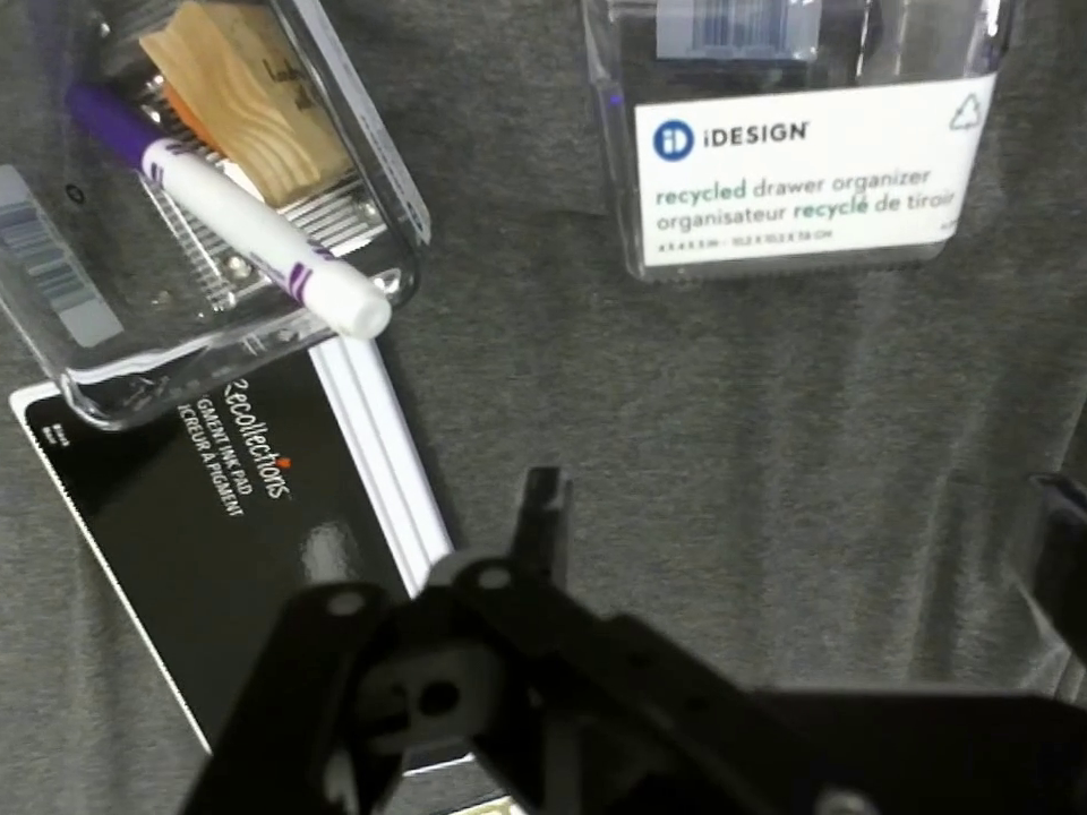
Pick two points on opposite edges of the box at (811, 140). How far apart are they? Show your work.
Real span ≈ 9.0 cm
Edges: (604, 140), (979, 140)
Apparent span = 979 − 604 = 375 px
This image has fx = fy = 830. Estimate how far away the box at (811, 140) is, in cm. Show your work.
Depth = focal length × real span / apparent span = 830 × 9.0 / 375 = 19.9 cm
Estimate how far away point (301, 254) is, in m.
0.21
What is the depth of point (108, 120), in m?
0.25
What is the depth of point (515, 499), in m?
0.33
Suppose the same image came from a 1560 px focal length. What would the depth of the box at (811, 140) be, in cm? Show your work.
Depth = focal length × real span / apparent span = 1560 × 9.0 / 375 = 37.4 cm
